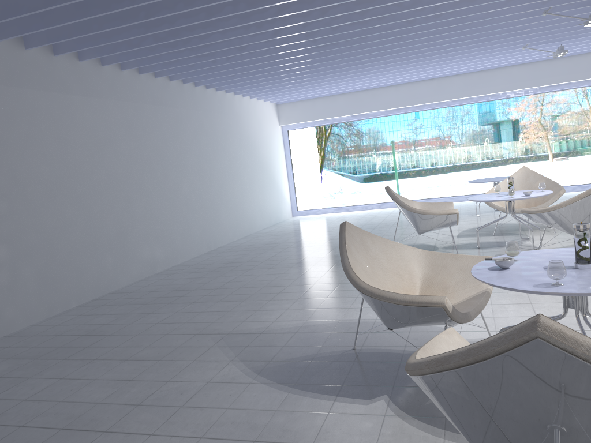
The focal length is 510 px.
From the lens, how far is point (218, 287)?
5092 mm

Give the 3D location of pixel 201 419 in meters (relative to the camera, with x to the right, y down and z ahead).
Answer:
(-0.43, 0.91, 2.36)

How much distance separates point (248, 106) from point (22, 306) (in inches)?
237

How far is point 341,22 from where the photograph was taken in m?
5.14

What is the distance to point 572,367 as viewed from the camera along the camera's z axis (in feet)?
3.21

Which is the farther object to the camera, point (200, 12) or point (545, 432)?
point (200, 12)

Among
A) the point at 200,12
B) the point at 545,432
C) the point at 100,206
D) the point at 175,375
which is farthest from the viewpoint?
the point at 100,206

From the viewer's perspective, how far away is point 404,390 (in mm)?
2402

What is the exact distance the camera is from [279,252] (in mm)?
6769

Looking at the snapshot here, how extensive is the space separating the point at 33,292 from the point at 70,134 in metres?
1.62

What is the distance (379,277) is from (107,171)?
388 centimetres

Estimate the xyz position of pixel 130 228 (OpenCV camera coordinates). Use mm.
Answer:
(-1909, 84, 5930)

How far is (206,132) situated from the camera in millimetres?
7860

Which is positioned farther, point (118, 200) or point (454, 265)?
point (118, 200)

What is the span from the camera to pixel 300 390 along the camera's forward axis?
2537 millimetres

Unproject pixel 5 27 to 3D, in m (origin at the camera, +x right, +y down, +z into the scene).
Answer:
(-2.43, -1.62, 4.29)

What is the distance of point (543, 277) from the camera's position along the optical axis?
2.07m

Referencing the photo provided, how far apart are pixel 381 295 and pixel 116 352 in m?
2.04

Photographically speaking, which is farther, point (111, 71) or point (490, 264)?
point (111, 71)

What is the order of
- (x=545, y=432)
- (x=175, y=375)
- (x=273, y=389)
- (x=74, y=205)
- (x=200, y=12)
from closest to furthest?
(x=545, y=432), (x=273, y=389), (x=175, y=375), (x=200, y=12), (x=74, y=205)

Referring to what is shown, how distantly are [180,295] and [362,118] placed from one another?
22.3ft

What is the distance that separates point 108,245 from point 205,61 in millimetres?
2413

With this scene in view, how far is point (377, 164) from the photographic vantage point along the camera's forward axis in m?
12.2
